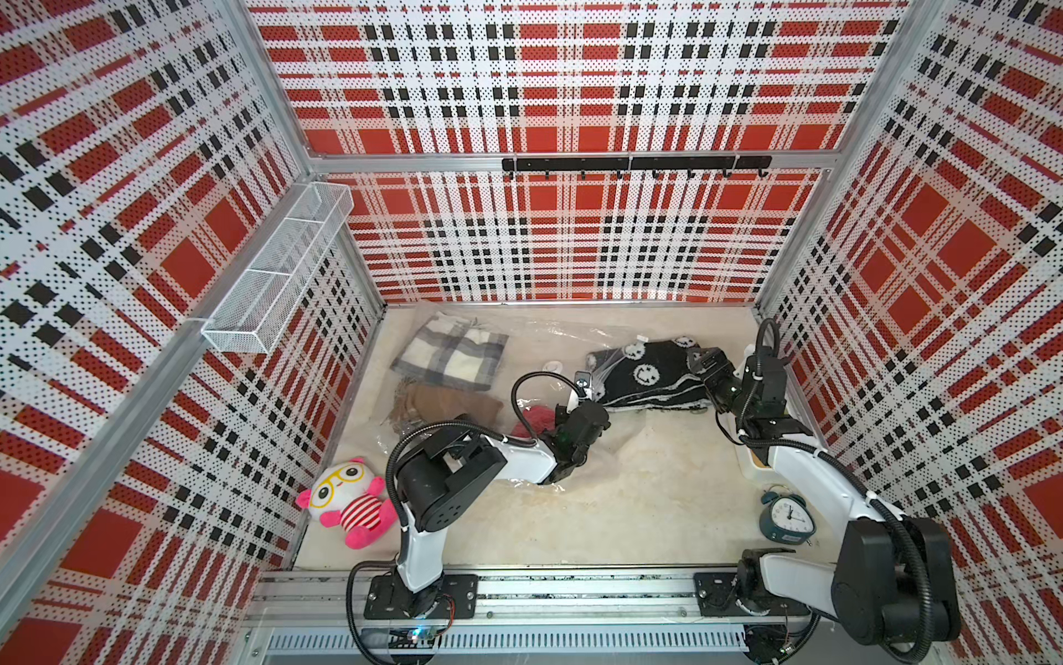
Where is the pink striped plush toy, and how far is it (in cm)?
(346, 495), 79.0 cm
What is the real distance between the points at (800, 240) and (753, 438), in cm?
68.3
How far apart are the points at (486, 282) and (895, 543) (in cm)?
106.5
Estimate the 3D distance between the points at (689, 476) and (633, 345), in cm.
34.6
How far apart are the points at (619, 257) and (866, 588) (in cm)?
91.7
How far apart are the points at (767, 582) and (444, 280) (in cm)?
105.2
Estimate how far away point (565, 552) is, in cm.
80.5
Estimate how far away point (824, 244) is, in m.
1.005
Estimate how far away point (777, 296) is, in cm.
120.2
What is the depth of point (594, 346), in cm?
110.8
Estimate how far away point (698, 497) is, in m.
0.875
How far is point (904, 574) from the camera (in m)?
0.454
